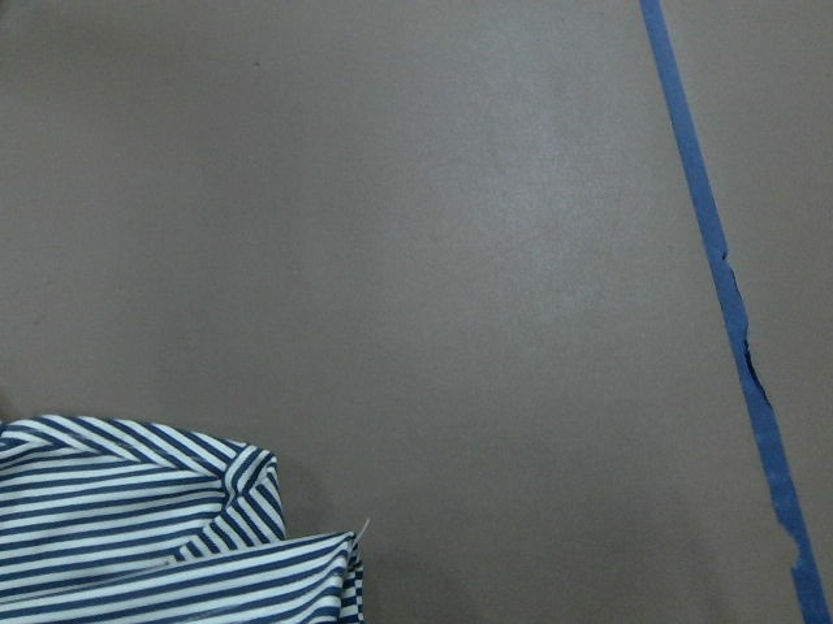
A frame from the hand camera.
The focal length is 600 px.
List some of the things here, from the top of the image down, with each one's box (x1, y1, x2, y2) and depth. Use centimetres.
- blue tape strip: [642, 0, 830, 624], 23.2 cm
- striped cloth: [0, 416, 364, 624], 25.8 cm

